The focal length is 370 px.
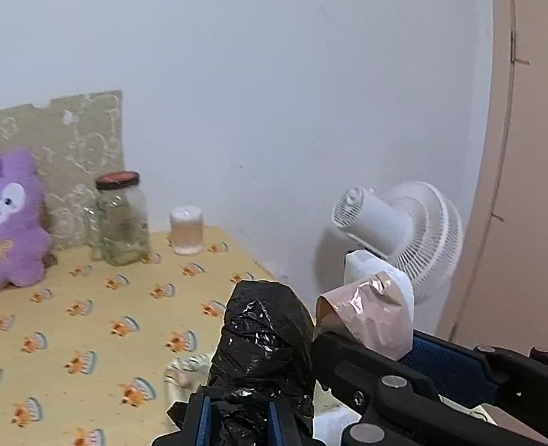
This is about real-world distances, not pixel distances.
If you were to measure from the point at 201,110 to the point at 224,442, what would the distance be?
0.643m

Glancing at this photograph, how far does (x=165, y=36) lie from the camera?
0.580 meters

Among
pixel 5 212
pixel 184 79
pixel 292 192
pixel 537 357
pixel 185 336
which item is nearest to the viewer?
pixel 537 357

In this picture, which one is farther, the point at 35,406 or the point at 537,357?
the point at 35,406

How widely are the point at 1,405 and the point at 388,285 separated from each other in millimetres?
375

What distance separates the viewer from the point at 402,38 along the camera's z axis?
815 millimetres

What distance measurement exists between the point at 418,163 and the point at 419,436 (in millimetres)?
1014

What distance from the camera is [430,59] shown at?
0.878 m

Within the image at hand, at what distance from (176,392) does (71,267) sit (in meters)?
0.445

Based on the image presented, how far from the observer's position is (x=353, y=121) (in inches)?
32.73

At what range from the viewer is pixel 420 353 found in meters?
0.121

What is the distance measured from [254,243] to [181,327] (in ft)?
1.343

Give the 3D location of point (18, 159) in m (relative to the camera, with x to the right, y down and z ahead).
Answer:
(-0.402, -0.128, 0.490)

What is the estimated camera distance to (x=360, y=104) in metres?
0.825

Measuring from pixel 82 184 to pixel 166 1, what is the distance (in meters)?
0.365

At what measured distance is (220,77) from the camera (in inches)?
25.80

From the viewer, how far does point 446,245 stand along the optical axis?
0.668 metres

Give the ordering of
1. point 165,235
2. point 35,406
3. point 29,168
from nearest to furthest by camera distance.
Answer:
point 35,406
point 29,168
point 165,235

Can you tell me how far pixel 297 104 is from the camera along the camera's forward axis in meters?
0.751

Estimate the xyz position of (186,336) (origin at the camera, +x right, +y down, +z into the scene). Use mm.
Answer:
(-100, 128, 399)

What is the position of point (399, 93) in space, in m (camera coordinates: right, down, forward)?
(0.320, -0.343, 0.868)

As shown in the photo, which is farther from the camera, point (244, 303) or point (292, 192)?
point (292, 192)
